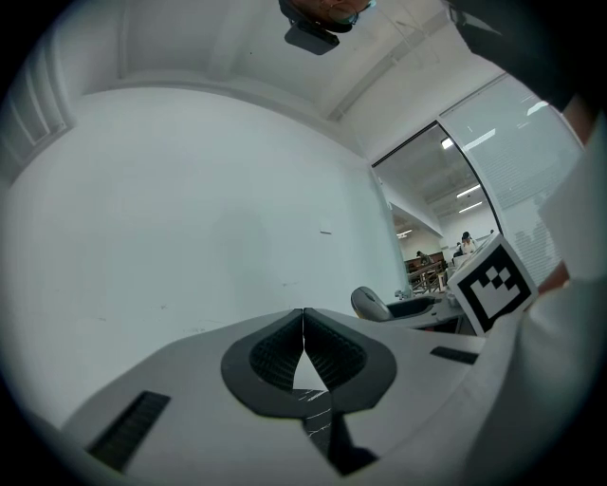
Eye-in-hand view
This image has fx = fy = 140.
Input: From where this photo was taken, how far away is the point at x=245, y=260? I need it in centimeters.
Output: About 56.2 centimeters.
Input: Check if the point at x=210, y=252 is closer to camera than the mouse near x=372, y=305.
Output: No.
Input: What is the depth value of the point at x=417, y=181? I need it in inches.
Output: Roughly 132.3 inches.
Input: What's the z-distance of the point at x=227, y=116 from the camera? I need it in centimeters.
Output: It's about 69.2 centimeters away.
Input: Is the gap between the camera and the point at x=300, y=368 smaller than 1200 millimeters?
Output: Yes.
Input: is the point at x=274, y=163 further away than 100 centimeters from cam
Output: No.
